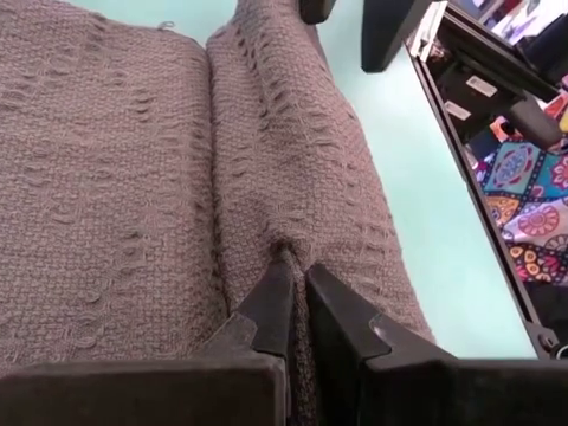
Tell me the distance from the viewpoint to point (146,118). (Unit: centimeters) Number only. 15.5
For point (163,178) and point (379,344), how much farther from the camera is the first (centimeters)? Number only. 7.9
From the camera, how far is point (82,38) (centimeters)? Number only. 16.3
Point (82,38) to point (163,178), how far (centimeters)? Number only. 8.0
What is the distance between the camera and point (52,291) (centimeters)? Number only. 11.1
